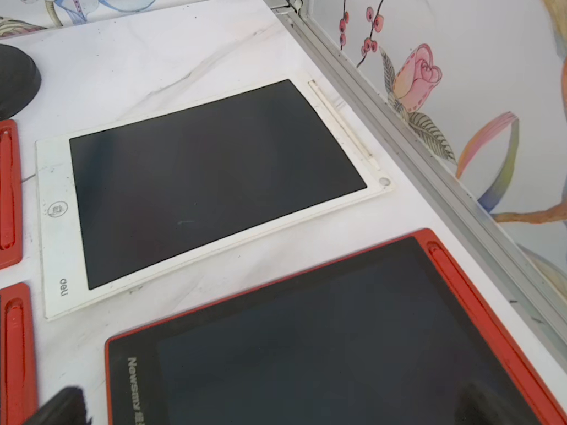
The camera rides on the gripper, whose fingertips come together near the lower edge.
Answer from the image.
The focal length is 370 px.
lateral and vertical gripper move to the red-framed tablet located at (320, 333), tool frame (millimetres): right by 31; down by 75
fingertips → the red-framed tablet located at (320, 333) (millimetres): 131
